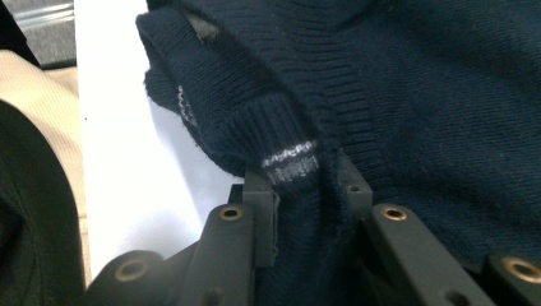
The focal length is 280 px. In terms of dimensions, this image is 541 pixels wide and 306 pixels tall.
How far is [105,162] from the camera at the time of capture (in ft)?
0.443

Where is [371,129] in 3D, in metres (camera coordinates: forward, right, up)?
(0.103, 0.038, 0.009)

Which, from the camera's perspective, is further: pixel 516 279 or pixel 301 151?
pixel 301 151

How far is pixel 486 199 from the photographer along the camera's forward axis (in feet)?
0.290

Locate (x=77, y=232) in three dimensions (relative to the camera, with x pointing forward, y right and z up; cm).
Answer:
(18.3, -12.8, -5.4)

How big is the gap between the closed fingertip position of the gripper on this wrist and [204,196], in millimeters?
43

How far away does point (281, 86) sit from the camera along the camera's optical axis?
85 mm

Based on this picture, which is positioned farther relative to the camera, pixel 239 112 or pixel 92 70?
pixel 92 70

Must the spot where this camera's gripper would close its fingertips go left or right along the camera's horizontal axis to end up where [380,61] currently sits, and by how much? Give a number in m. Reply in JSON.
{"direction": "right", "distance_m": 0.040}

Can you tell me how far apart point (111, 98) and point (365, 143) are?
0.129 metres

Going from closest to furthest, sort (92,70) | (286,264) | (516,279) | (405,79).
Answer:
(516,279), (286,264), (405,79), (92,70)

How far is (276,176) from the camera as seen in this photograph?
8.1cm

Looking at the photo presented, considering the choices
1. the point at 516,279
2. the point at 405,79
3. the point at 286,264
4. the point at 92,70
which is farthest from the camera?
the point at 92,70

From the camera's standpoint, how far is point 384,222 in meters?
0.066

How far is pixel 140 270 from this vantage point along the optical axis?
0.187 feet

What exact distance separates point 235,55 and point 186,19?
0.027 metres

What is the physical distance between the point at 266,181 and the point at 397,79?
78 mm

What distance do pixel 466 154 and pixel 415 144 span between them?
0.016 m

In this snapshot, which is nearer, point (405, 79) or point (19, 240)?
point (405, 79)

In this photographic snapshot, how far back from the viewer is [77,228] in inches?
7.24

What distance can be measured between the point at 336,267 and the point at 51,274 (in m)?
0.173

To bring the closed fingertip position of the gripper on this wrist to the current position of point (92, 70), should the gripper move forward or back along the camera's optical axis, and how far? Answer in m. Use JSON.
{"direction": "forward", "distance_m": 0.038}

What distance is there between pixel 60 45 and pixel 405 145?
1.293 metres

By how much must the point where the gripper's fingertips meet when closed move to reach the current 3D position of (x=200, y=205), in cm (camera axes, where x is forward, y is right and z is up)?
(1.5, -4.0, -1.8)

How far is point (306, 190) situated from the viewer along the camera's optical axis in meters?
0.081

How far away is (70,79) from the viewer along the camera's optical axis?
25.6 cm

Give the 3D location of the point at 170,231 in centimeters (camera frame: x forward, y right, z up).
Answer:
(12.8, -4.6, -3.7)
